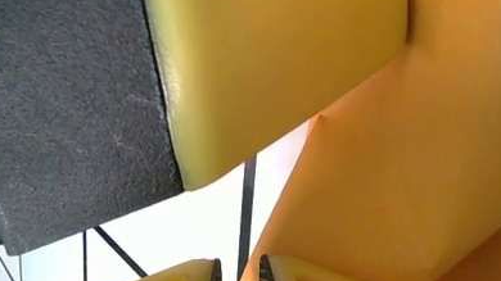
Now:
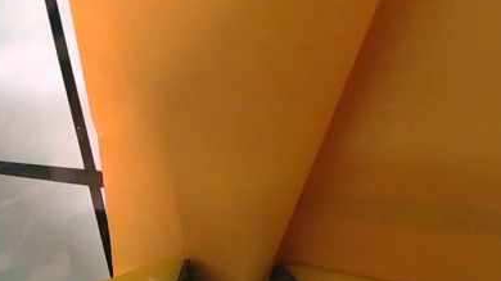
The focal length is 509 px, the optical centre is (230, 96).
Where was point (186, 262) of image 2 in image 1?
on the gripper
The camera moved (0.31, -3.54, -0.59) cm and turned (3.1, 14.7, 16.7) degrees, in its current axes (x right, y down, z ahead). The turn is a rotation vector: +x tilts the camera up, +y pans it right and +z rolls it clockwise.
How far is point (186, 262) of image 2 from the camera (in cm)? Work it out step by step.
Match in image 1: it moves with the camera, so can't triangulate
Estimated depth: about 8.9 cm
